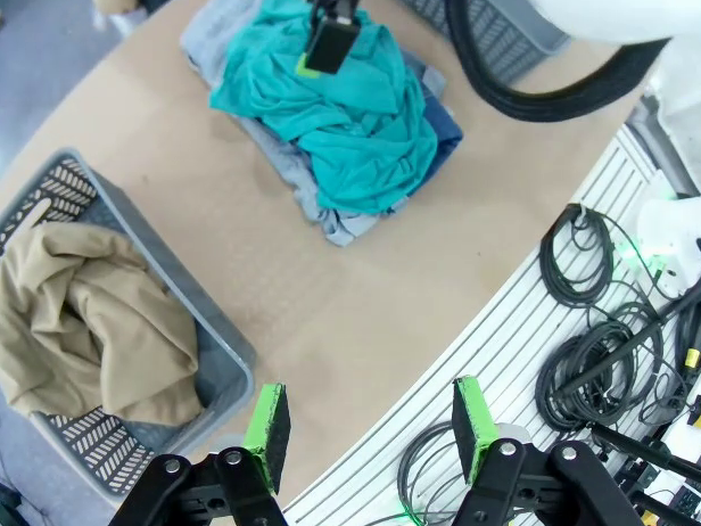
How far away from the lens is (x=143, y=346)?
37.4 centimetres

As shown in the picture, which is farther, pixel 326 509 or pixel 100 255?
pixel 326 509

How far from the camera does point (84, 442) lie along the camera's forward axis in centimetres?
35.5

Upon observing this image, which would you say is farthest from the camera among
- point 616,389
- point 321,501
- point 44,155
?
point 616,389

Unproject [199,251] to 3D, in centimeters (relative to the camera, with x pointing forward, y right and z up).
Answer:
(46.3, -17.6, 1.4)

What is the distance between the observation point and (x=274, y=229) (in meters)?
0.474

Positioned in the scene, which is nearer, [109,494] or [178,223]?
[109,494]

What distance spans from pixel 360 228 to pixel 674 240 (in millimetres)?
590

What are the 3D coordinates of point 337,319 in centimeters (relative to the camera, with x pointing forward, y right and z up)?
(48.1, -1.5, -6.6)

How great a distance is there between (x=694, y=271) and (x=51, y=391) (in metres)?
1.010

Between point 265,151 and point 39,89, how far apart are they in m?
1.516

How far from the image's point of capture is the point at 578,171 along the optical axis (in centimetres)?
52.5

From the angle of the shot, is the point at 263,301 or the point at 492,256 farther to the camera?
the point at 492,256

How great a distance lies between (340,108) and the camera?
0.401 m

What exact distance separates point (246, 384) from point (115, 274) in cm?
17.1

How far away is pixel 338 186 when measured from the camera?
1.326ft

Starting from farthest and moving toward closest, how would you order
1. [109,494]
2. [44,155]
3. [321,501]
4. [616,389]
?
[616,389], [321,501], [44,155], [109,494]

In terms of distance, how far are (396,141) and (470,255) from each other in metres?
0.178

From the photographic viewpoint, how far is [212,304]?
437 mm

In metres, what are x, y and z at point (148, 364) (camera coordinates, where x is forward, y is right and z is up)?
(0.378, -0.205, -0.103)

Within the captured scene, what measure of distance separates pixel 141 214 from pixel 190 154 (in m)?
0.094

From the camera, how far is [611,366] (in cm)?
65.9

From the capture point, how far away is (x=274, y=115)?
0.394 metres
